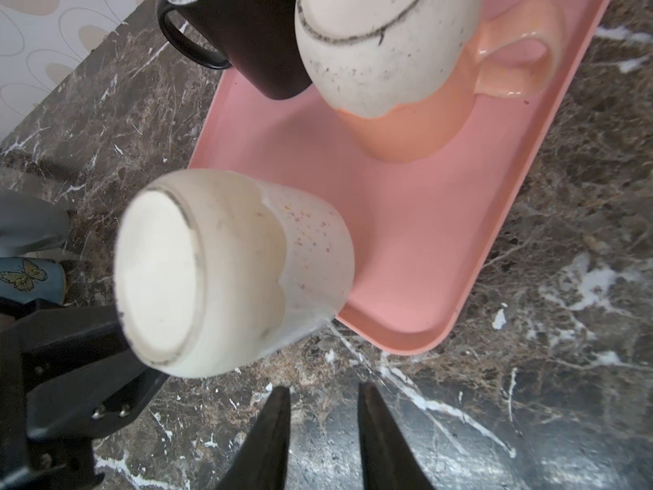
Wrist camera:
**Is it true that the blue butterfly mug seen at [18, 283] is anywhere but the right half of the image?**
Yes

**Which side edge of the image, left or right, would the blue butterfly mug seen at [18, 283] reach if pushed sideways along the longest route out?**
Right

